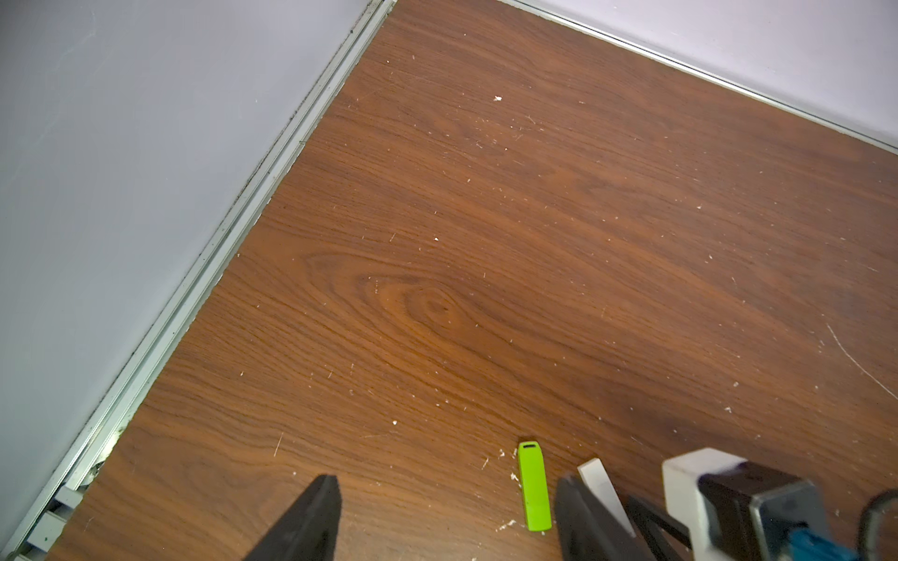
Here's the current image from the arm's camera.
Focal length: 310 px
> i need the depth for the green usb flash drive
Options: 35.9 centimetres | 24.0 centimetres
24.0 centimetres
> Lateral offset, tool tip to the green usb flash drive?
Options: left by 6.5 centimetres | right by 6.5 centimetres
right by 6.5 centimetres
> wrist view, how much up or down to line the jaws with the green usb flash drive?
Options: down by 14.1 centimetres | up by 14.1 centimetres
down by 14.1 centimetres
